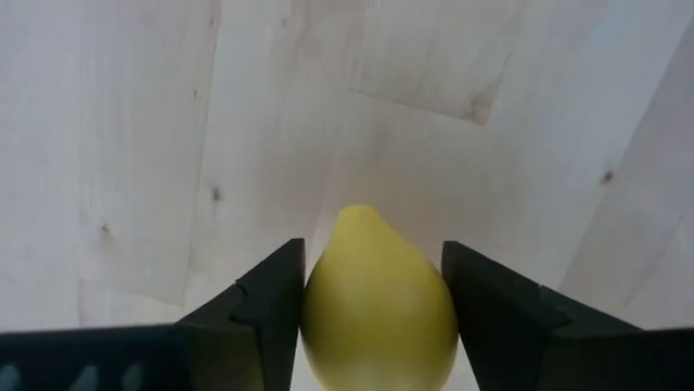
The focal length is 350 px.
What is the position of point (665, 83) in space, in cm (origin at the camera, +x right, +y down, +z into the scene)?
(9.5, -3.5, 10.5)

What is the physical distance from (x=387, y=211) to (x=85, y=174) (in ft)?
0.374

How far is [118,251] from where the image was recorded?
13.9 centimetres

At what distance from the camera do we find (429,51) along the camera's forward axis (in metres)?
0.109

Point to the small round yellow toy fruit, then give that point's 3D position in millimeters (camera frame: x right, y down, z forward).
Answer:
[377,304], at (7, 26, 88)

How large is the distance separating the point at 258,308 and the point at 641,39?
0.422 ft

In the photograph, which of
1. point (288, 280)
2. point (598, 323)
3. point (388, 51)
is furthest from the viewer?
point (388, 51)

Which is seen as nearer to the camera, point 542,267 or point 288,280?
point 288,280

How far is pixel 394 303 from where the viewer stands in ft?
0.289

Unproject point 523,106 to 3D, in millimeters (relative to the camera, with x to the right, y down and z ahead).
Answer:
(55, -29, 111)

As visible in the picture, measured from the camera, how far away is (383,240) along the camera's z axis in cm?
9.8

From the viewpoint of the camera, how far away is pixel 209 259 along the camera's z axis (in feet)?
0.449

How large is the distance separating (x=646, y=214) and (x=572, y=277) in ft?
0.104

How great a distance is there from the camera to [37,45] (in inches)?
4.66

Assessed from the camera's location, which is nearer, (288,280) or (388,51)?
(288,280)

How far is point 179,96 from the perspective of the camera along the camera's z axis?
119mm

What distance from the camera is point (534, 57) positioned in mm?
106
